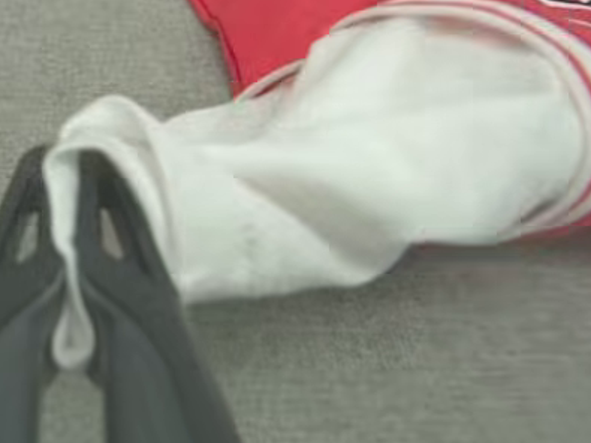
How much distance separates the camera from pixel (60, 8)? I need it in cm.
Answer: about 22.8 centimetres
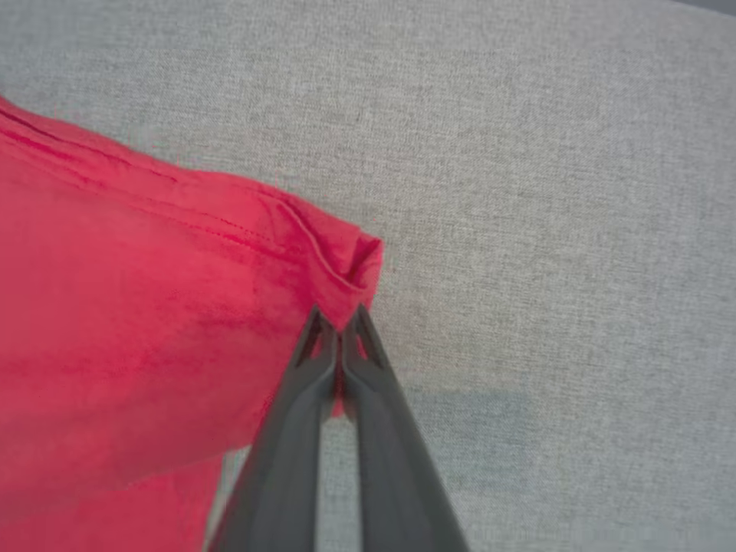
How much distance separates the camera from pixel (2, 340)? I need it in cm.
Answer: about 12.5 centimetres
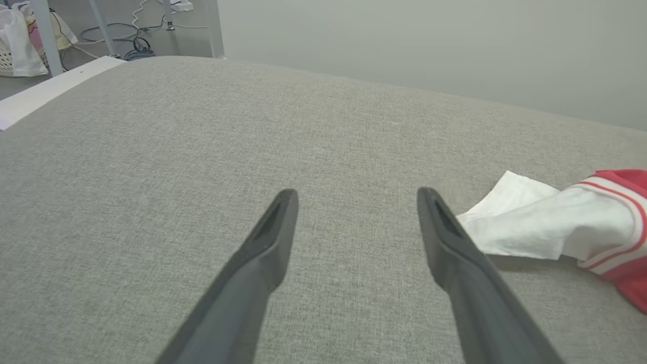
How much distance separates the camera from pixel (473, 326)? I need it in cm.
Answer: about 6.0 centimetres
